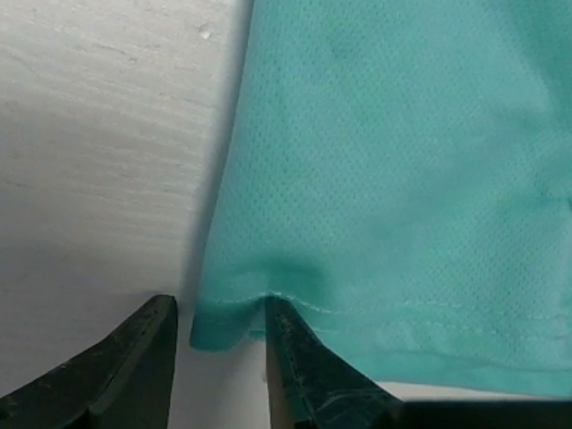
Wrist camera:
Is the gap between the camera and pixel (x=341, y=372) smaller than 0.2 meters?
Yes
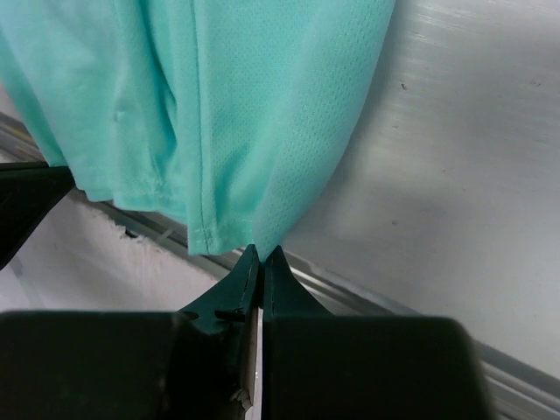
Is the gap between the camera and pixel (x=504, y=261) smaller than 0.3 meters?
Yes
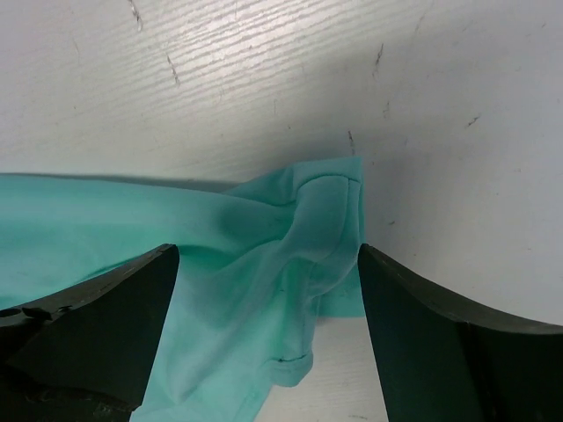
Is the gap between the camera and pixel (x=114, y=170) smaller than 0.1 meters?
No
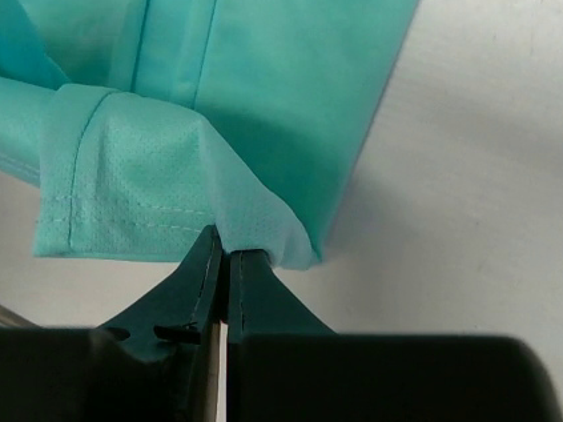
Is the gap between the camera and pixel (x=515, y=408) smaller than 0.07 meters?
Yes
